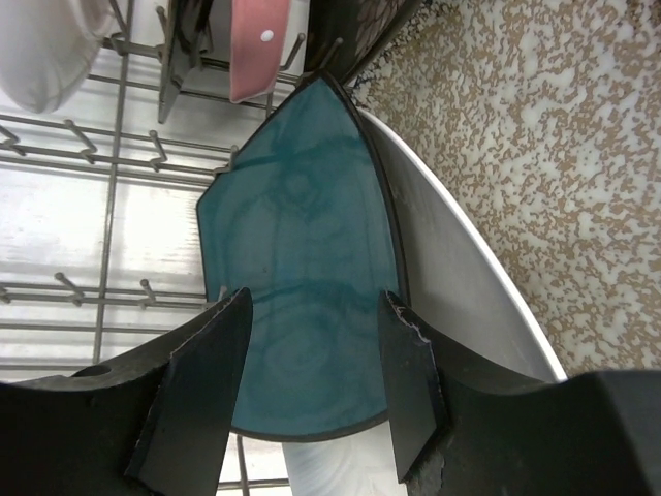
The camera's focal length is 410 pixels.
pixel x=344, y=179 distance to camera:
18 centimetres
dist pixel x=478, y=379 to pixel x=599, y=55:
14 centimetres
pixel x=599, y=55 distance from lens:
15 centimetres
